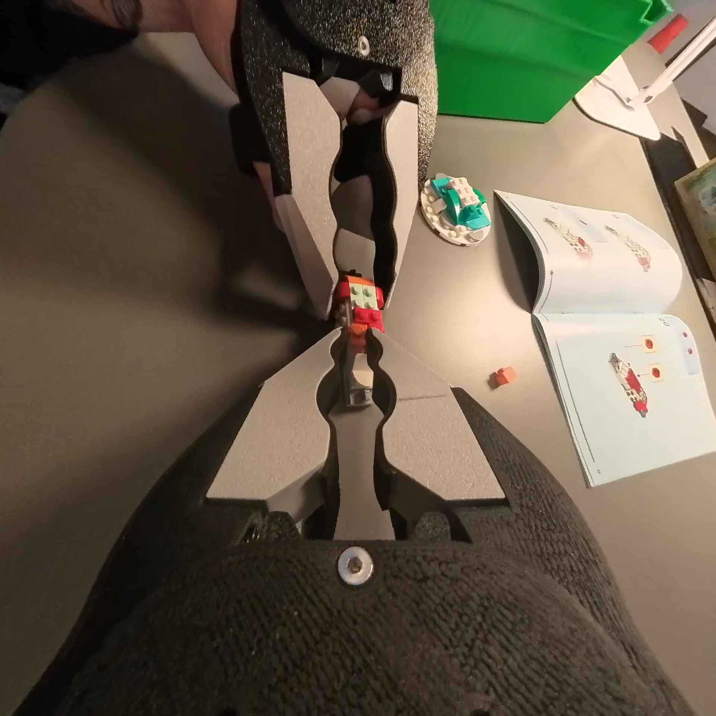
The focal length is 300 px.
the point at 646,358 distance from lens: 25.5 centimetres
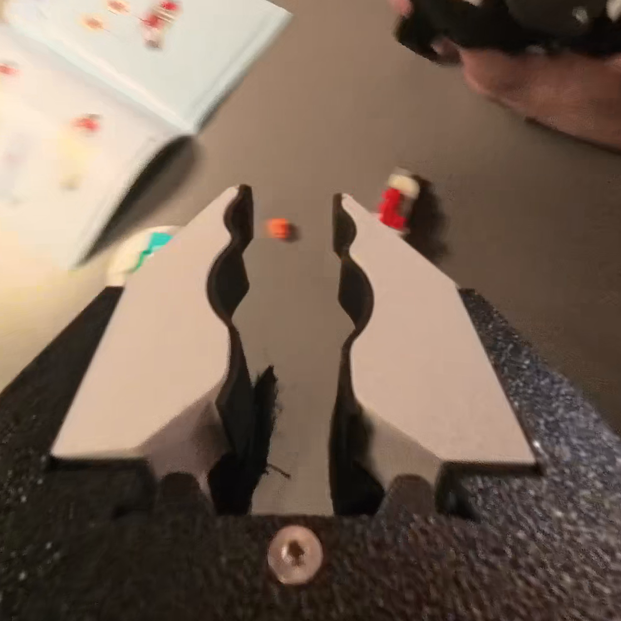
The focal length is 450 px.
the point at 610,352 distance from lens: 27.4 centimetres
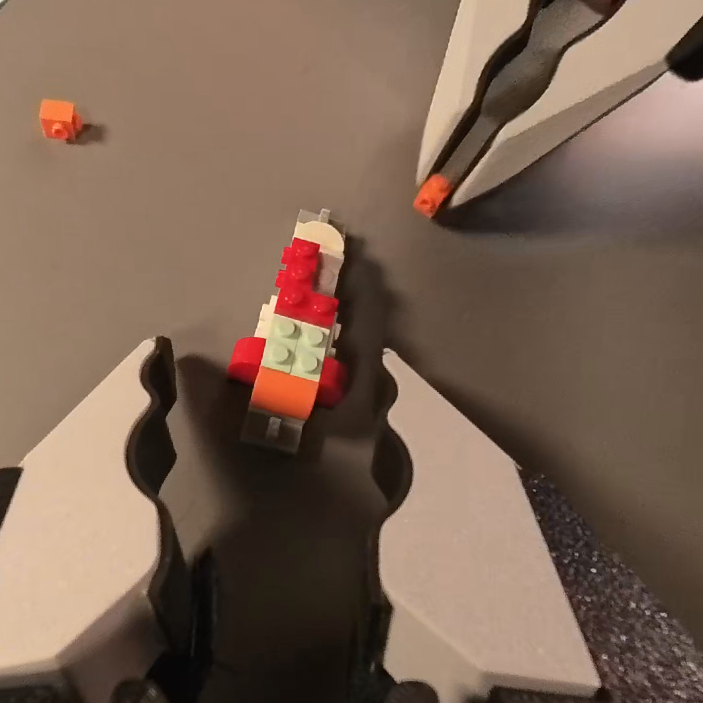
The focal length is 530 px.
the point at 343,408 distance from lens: 16.0 centimetres
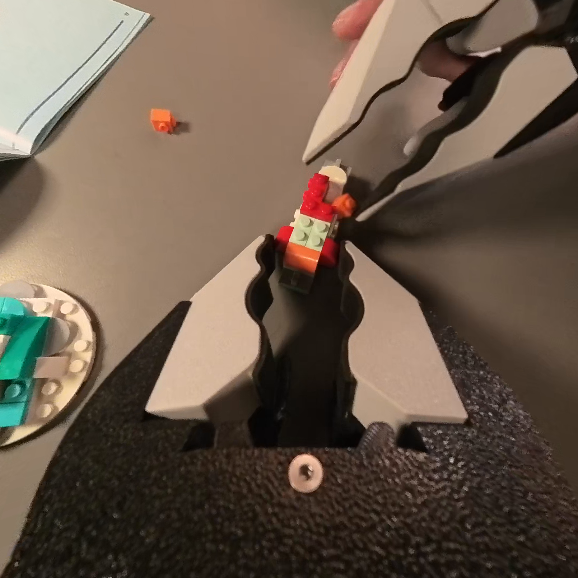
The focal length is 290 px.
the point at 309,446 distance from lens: 13.4 centimetres
